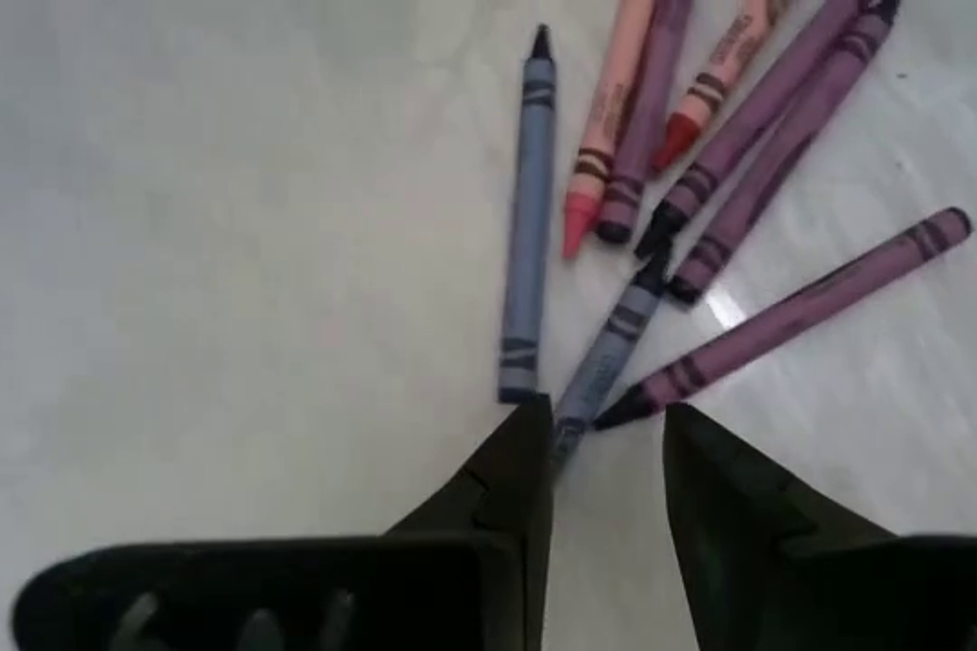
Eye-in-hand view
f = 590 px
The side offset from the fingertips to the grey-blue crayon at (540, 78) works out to 1.4 cm to the left.
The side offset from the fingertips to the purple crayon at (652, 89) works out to 1.5 cm to the right.
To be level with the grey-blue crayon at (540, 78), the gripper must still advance 7.1 cm.
